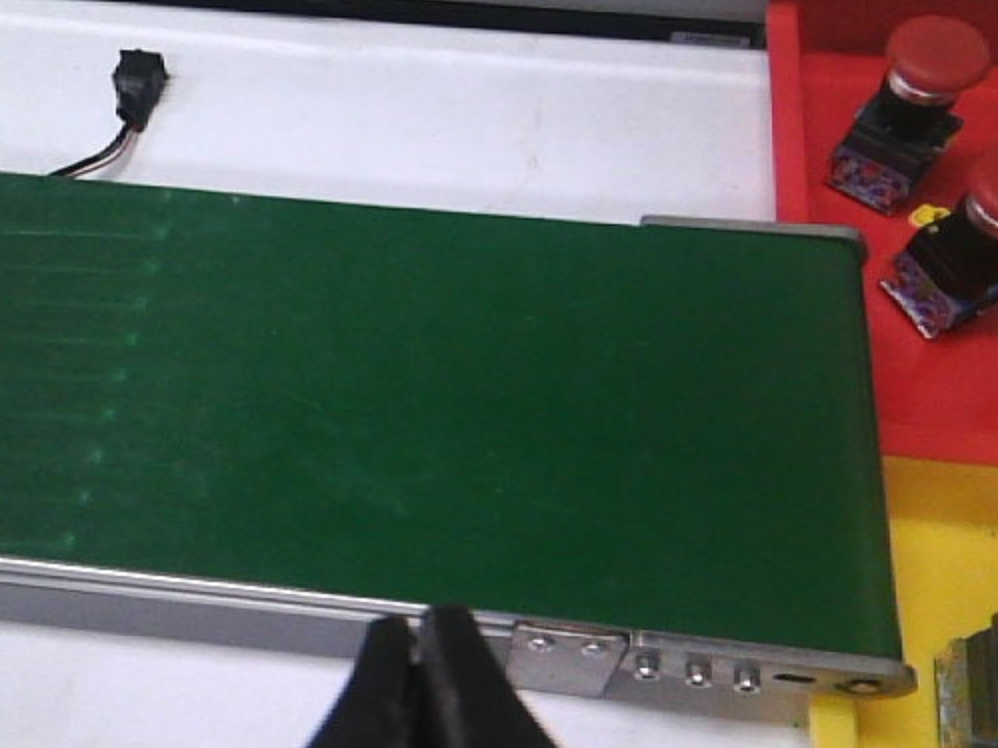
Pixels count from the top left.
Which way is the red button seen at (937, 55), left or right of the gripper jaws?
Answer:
right
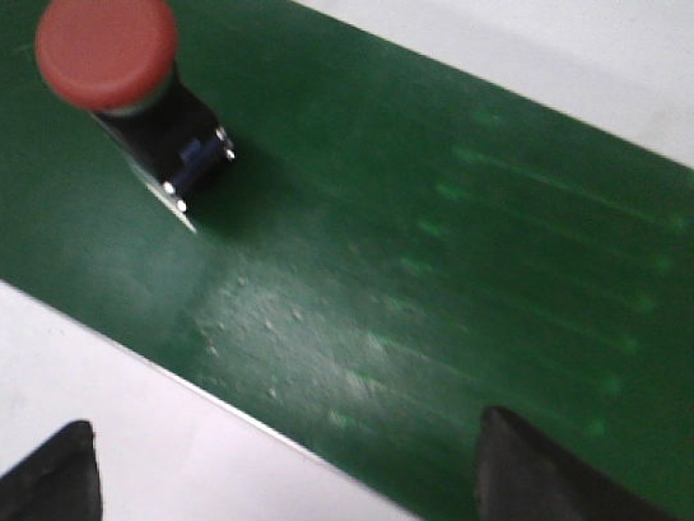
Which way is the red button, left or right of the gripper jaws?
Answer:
left
